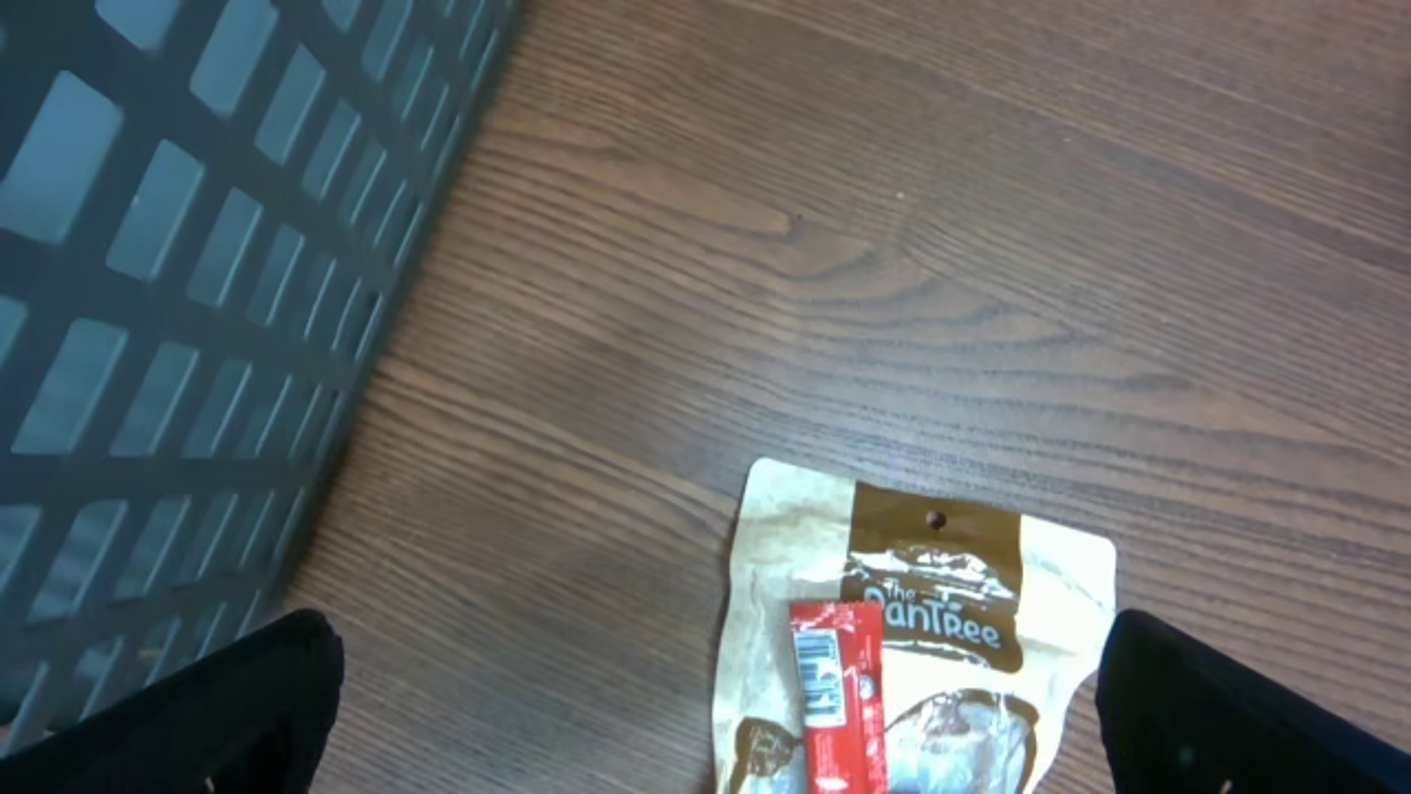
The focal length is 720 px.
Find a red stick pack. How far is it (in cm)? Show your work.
Pixel: (834, 625)
Edge pixels: (803, 699), (880, 696)
Span in the image = sqrt((880 - 803)^2 + (699 - 696)^2) = 77 px
Physical span: about 2.8 cm
Depth = focal length * physical span / span in the image = 720 * 2.8 / 77 = 26.2 cm
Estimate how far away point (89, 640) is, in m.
0.17
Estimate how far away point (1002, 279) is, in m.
0.31
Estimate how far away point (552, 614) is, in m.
0.29
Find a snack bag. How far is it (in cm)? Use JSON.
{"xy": [986, 581], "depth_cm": 27.7}
